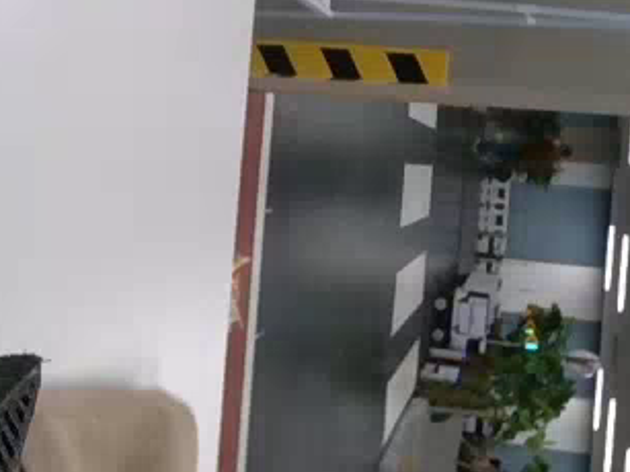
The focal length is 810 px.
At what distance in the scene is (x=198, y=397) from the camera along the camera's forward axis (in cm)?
64.0

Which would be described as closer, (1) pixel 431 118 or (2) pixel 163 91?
(2) pixel 163 91

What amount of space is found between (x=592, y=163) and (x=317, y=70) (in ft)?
29.828

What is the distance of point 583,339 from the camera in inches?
422.36

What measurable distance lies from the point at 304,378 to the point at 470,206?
7.138 meters

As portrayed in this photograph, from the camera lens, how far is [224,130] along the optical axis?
2.078ft

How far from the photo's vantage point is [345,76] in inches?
88.33

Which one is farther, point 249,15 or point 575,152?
point 575,152

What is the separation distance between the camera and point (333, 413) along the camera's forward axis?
5029 mm

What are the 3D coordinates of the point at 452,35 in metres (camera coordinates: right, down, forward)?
(0.375, -0.545, 2.139)

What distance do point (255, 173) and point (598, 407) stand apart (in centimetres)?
854.0

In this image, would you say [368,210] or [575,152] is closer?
[368,210]

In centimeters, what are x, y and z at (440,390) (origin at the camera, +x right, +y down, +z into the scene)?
(135.7, 165.4, 883.2)

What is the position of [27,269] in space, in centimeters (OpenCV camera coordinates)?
(-14.2, 1.6, 41.0)

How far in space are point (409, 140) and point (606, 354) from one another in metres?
5.267

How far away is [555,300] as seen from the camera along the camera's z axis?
10.760m

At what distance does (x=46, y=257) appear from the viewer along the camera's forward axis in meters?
0.425

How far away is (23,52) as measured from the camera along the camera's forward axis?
38.3 centimetres

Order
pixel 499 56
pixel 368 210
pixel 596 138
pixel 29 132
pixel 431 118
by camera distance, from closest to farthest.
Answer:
pixel 29 132 → pixel 499 56 → pixel 368 210 → pixel 431 118 → pixel 596 138

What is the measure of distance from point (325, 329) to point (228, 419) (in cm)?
150.9

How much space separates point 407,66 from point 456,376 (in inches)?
297.40

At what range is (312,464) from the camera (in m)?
4.620

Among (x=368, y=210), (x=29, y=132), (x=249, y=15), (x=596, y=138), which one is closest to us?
(x=29, y=132)
